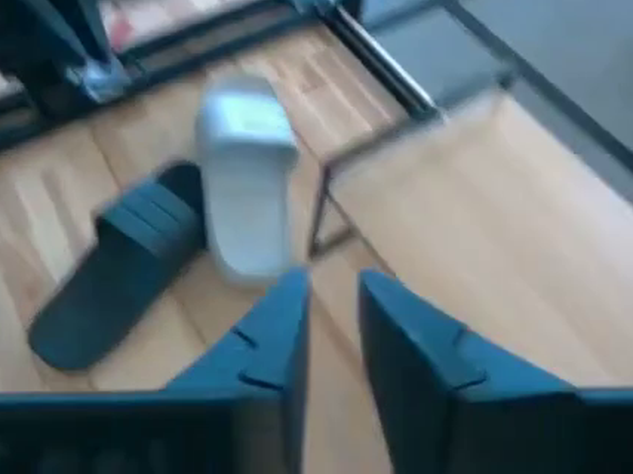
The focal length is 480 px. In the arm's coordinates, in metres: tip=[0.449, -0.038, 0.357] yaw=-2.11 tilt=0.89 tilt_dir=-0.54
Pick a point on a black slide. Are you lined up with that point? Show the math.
Black slide: pixel (150, 227)
Where the gripper would land if lowered vertically: (312, 439)
Offset right in the picture ≈ -0.155 m
Offset up in the picture ≈ 0.177 m
Picture right, in the arm's axes = (cos(yaw), sin(yaw)) = (cos(-2.11), sin(-2.11)) = (-0.513, -0.858)
Picture up, in the arm's axes = (-sin(yaw), cos(yaw)) = (0.858, -0.513)
Move = offset right × picture right + offset up × picture up = -0.155 × (-0.513, -0.858) + 0.177 × (0.858, -0.513) = (0.231, 0.042) m
Goal = tip + move = (0.449, -0.038) + (0.231, 0.042) = (0.680, 0.004) m
Distance to move = √(0.231² + 0.042²) = 0.235 m
Lined up (within 0.02 m)? 0.235 ≥ 0.02, so no
